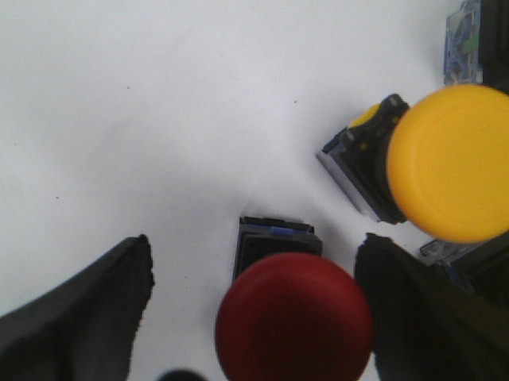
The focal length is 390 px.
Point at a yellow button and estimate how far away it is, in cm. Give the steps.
Pixel: (448, 158)
Edges: (448, 87), (448, 240)
Apparent span = 240 − 87 = 153 px
Physical span ≈ 3.7 cm
Depth = focal length × physical span / apparent span = 390 × 3.7 / 153 = 9.4 cm
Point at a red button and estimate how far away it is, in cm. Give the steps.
Pixel: (294, 323)
Edges: (217, 317), (371, 317)
Apparent span = 371 − 217 = 154 px
Physical span ≈ 3.8 cm
Depth = focal length × physical span / apparent span = 390 × 3.8 / 154 = 9.6 cm
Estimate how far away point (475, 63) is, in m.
0.149
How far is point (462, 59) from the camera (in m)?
0.156
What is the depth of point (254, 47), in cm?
16.5
